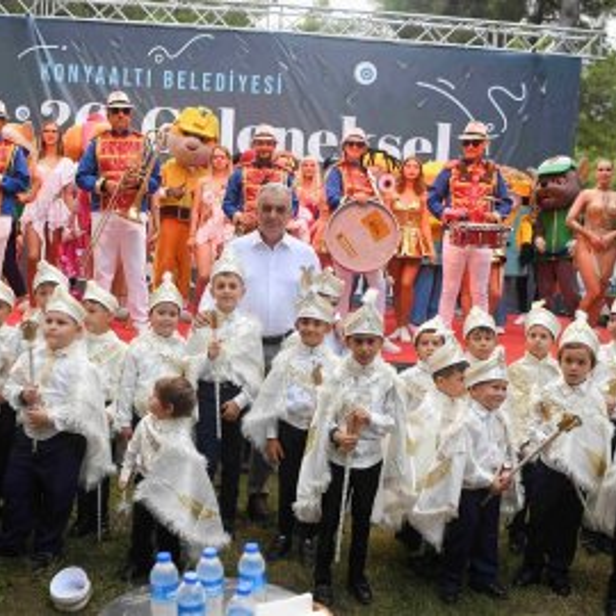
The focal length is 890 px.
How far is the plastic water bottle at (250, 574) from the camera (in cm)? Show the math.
Opposite edges: (255, 541), (256, 599)
Real size ≈ 24.5 cm
Size in the image = √((256 − 255)² + (599 − 541)²) = 58 px
Distance = focal length × real size / size in the image = 890 × 24.5 / 58 = 375.9 cm
